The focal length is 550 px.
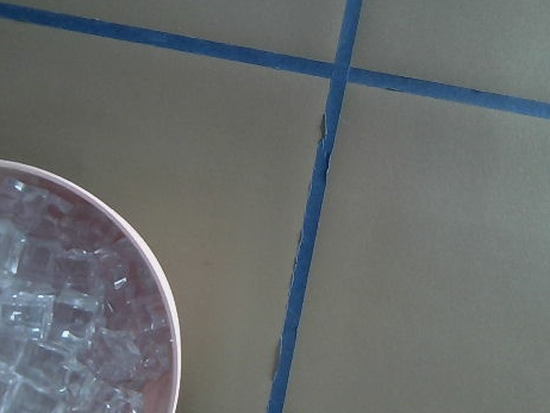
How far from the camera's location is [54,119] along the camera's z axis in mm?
368

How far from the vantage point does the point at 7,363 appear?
30.5 centimetres

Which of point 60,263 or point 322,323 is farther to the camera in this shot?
point 322,323

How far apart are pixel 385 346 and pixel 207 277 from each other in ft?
0.41

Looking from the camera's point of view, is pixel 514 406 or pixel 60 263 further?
pixel 514 406

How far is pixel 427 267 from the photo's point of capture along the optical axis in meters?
0.36

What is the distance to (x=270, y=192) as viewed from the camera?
1.192ft

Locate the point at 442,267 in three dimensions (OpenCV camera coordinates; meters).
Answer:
(0.110, 0.040, 0.360)

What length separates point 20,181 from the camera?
29.6cm

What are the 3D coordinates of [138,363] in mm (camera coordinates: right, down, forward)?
(-78, 90, 314)

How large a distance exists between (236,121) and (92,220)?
0.11m

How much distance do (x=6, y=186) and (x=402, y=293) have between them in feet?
0.81

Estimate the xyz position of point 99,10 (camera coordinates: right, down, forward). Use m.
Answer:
(-0.116, -0.130, 0.366)

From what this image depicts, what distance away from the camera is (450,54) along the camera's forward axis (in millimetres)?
358

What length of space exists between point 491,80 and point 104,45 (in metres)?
0.26

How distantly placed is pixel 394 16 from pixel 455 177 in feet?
0.37

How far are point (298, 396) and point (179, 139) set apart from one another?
0.19m

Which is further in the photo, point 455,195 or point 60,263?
point 455,195

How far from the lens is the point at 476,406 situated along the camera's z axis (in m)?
0.36

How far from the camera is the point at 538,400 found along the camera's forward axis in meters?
0.36

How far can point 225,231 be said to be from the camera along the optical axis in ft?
1.20
